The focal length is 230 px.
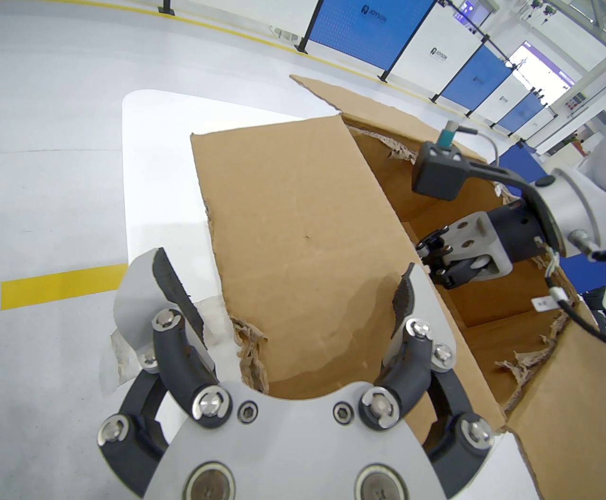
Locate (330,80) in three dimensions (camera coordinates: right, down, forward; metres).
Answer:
(0.409, -1.930, 2.430)

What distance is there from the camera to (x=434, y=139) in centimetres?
26.7

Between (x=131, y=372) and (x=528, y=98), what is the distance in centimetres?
702.6

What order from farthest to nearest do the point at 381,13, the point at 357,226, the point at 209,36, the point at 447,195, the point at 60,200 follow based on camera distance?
the point at 381,13 → the point at 209,36 → the point at 60,200 → the point at 447,195 → the point at 357,226

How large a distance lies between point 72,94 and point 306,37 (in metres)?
2.497

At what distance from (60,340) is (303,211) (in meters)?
0.949

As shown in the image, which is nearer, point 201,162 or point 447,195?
point 201,162

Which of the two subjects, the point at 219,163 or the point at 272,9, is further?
the point at 272,9

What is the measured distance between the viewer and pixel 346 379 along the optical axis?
10.9 cm

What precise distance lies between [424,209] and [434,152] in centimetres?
28.3

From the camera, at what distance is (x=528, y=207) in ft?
0.592

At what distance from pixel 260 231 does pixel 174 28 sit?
266.3 cm

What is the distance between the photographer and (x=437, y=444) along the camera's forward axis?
6.2 cm

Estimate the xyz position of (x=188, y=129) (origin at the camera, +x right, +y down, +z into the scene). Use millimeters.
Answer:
(-158, -188, 332)

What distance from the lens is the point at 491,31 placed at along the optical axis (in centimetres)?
301.2

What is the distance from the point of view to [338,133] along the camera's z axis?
168 millimetres

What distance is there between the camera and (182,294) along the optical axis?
100 mm

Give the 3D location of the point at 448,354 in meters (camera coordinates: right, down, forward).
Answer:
(0.055, 0.035, 0.078)

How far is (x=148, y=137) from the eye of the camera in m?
0.296

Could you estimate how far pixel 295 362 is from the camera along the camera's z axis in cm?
10.6

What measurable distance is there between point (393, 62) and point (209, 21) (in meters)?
2.469

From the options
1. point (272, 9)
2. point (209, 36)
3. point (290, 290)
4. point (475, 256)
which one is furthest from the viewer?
point (272, 9)

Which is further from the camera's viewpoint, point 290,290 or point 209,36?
point 209,36
